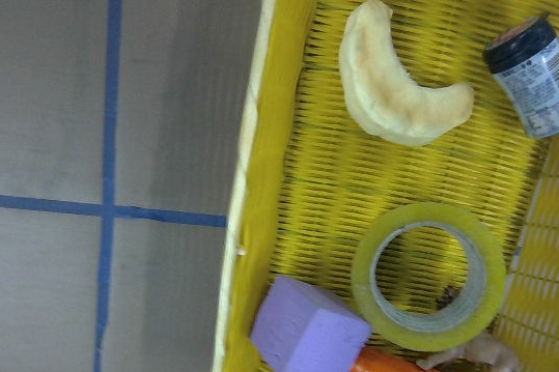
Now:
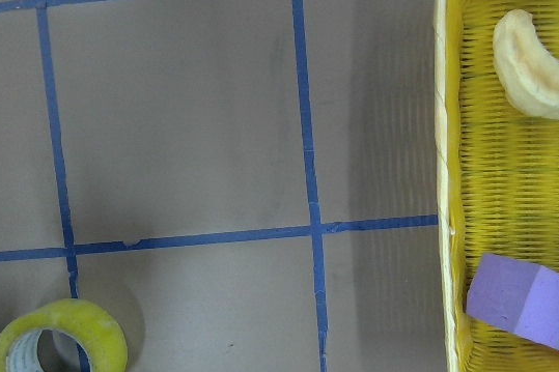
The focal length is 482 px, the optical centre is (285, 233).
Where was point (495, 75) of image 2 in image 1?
[339, 74]
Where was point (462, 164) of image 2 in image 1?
[285, 169]
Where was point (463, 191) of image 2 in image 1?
[281, 199]
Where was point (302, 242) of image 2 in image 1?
[89, 223]
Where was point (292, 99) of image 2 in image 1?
[96, 47]
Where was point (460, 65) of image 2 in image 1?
[305, 52]
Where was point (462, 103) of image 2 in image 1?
[299, 97]
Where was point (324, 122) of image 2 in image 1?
[132, 84]
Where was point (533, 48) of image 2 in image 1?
[381, 53]
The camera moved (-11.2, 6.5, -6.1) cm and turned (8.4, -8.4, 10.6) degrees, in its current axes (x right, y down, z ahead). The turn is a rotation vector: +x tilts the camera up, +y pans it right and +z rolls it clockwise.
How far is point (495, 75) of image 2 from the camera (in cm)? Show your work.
Match in image 1: (339, 74)
Lens distortion: small
Corrected for the turn = (339, 74) rotated by (-8.4, 8.4, -10.6) degrees = (385, 133)
Disparity in x = 385 - 495 = -110 px
Pixels from centre = 385 - 285 = 100 px
Depth = (focal length * move right - pixels from centre * move ahead) / disparity = (482 * (-11.2) - 100 * (-6.1)) / (-110) = (-5398.4 - (-610)) / (-110) = -4788.4 / (-110) = 43.5 cm
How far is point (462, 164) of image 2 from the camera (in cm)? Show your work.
Match in image 1: (285, 169)
Lens distortion: small
Corrected for the turn = (285, 169) rotated by (-8.4, 8.4, -10.6) degrees = (350, 234)
Disparity in x = 350 - 462 = -112 px
Pixels from centre = 350 - 285 = 65 px
Depth = (focal length * move right - pixels from centre * move ahead) / disparity = (482 * (-11.2) - 65 * (-6.1)) / (-112) = (-5398.4 - (-396.5)) / (-112) = -5001.9 / (-112) = 44.7 cm
